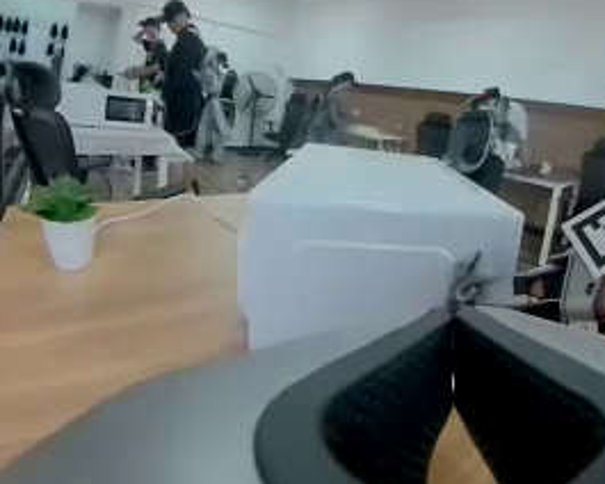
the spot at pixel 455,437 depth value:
16.4 in
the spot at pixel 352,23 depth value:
170.5 in
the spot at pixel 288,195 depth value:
15.0 in
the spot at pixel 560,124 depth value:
96.2 in
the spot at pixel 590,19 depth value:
75.5 in
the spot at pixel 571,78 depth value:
88.0 in
